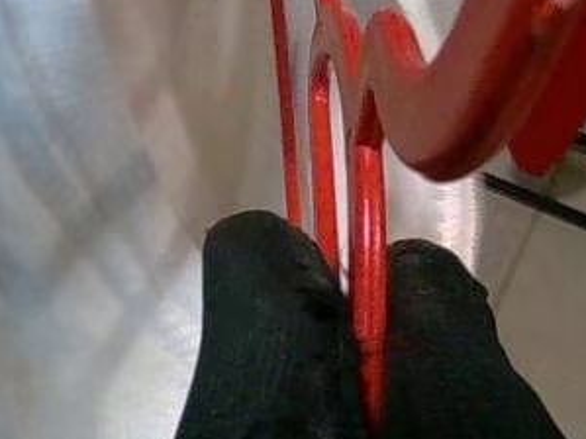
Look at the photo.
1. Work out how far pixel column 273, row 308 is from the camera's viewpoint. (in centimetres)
7.0
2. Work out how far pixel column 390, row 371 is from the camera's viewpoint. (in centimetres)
6.9
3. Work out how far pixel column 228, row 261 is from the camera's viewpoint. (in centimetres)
7.8
